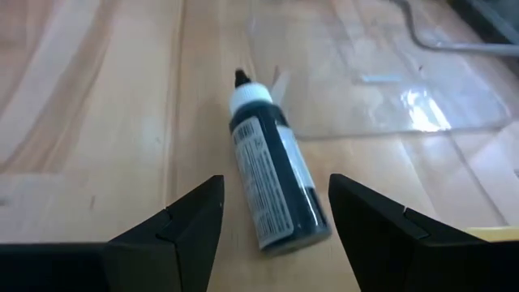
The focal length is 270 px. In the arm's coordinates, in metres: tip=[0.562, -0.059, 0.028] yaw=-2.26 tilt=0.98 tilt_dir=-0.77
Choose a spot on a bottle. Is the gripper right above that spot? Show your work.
Bottle: pixel (268, 182)
Going straight down, the gripper lands at: (280, 197)
Offset right in the picture ≈ -0.005 m
Offset up in the picture ≈ 0.009 m
Picture right, in the arm's axes = (cos(yaw), sin(yaw)) = (cos(-2.26), sin(-2.26)) = (-0.636, -0.772)
Picture up, in the arm's axes = (-sin(yaw), cos(yaw)) = (0.772, -0.636)
Move = offset right × picture right + offset up × picture up = -0.005 × (-0.636, -0.772) + 0.009 × (0.772, -0.636) = (0.010, -0.002) m
Goal = tip + move = (0.562, -0.059) + (0.010, -0.002) = (0.572, -0.061) m
Distance to move = √(0.010² + (-0.002)²) = 0.010 m
Lined up (within 0.02 m)? 0.010 < 0.02, so yes
